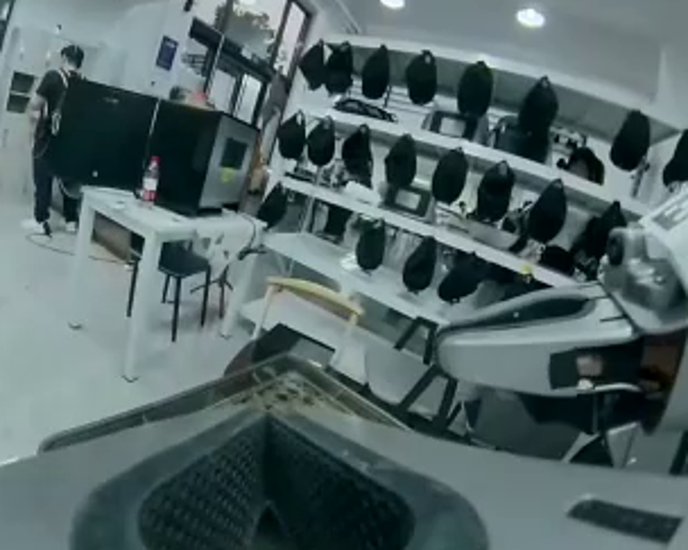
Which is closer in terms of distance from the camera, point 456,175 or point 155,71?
point 456,175

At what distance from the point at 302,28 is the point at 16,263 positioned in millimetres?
7371

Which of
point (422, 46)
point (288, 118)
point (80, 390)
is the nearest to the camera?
point (80, 390)

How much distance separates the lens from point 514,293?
1.502 m

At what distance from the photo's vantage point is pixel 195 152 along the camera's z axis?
125.0cm

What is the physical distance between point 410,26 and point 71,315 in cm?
758.8

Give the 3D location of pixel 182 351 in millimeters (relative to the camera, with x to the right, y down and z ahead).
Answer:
(-834, 426, 1652)

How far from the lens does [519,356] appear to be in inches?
6.74

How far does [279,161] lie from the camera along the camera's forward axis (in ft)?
5.918

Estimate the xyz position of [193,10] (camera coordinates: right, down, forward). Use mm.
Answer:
(-1947, -3775, 3666)

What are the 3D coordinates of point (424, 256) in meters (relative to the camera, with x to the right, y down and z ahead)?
(0.365, -0.079, 1.578)

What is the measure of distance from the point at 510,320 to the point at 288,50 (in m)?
7.781

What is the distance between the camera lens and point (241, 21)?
4.881m

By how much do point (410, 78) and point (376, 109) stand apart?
0.284 metres

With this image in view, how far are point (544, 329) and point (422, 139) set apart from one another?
154.2cm

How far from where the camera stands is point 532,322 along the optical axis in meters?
0.189

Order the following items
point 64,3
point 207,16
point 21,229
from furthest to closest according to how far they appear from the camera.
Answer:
point 207,16, point 64,3, point 21,229

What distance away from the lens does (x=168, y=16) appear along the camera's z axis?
338.8cm

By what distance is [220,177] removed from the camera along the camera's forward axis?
1.386 m

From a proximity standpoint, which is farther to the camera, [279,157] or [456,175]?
[279,157]

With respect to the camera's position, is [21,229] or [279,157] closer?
[279,157]

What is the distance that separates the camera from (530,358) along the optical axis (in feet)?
0.550

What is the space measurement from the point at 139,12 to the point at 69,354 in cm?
426.1
